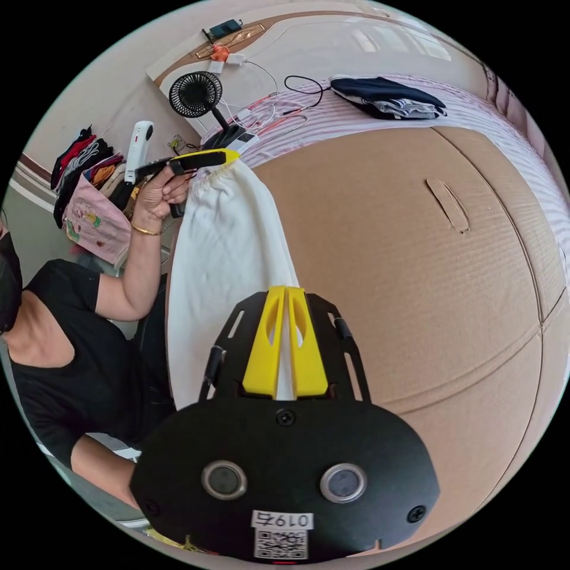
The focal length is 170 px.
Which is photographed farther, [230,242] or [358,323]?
[230,242]

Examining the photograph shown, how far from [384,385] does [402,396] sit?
38mm

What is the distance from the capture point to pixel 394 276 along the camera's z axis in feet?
0.785

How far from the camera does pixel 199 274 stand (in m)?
0.390

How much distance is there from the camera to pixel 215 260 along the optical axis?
37.7cm

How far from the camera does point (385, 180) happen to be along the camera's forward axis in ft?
0.919

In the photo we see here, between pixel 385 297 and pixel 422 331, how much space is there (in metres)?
0.081

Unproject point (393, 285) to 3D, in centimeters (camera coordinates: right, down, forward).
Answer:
(17.8, -0.9, 23.7)

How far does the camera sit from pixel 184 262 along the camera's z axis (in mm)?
422

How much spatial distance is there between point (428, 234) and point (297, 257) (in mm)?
258

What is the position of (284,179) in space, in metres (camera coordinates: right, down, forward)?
(0.003, -0.294, 0.386)

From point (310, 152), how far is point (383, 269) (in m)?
0.402

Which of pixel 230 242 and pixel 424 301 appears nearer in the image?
pixel 424 301

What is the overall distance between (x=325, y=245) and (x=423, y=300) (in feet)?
0.645

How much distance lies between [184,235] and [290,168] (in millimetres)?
364

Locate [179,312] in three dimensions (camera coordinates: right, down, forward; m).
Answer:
(-0.266, 0.056, 0.378)

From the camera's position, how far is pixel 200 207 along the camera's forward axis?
43.7 cm

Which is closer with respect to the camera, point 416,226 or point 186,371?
point 416,226

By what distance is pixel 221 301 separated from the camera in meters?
0.337

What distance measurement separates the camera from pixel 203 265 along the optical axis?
0.390 metres

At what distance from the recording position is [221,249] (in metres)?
0.377
